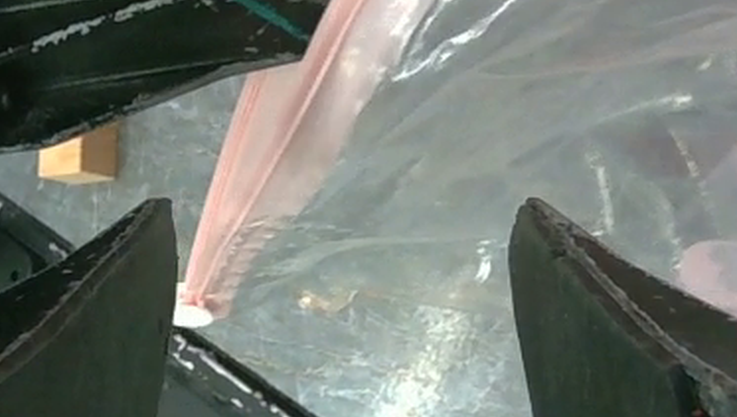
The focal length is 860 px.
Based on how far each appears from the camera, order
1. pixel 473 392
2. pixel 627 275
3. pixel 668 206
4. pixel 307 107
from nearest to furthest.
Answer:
1. pixel 627 275
2. pixel 307 107
3. pixel 668 206
4. pixel 473 392

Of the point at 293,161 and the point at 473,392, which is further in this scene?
the point at 473,392

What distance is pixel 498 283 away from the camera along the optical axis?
0.380 meters

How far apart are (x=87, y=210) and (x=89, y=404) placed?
40.0 centimetres

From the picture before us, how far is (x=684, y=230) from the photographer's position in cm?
35.1

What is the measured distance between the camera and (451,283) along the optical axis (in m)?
0.389

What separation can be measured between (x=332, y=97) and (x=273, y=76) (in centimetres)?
1.7

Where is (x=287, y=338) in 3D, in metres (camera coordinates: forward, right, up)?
(0.420, -0.039, -0.062)

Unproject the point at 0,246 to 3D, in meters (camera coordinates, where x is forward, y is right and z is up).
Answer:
(0.496, -0.214, -0.021)

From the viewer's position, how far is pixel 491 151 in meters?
0.386

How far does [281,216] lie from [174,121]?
27.1 cm

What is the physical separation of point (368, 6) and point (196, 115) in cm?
30.2

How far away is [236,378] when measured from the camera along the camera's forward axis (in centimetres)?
42.9

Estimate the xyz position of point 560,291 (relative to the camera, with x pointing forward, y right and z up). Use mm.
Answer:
(115, 25, -11)

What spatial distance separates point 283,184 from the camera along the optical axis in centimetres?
20.3

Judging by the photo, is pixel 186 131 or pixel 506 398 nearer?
pixel 506 398

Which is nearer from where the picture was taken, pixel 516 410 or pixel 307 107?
pixel 307 107

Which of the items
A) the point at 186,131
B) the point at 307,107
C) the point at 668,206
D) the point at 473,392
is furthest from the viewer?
the point at 186,131

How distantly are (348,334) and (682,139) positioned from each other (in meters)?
0.172

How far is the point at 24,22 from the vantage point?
160mm

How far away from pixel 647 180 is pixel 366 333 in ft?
0.469

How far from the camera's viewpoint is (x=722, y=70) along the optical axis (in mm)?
350

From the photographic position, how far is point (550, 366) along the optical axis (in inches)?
4.88
